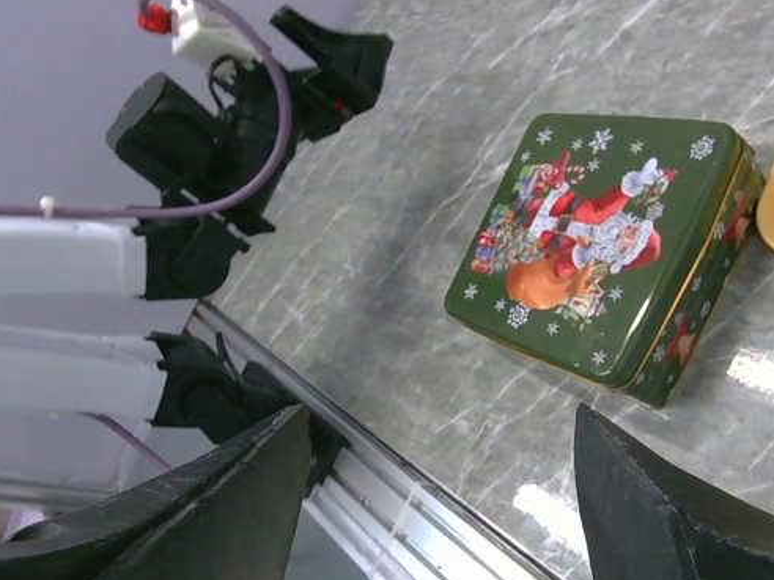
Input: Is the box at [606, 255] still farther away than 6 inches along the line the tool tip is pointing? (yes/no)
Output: yes
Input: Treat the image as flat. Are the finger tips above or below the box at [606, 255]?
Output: In the image, the finger tips are below the box at [606, 255].
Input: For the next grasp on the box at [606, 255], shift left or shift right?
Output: Hmm, right.
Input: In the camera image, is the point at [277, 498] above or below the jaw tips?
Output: In the camera image, the point at [277, 498] is below the jaw tips.
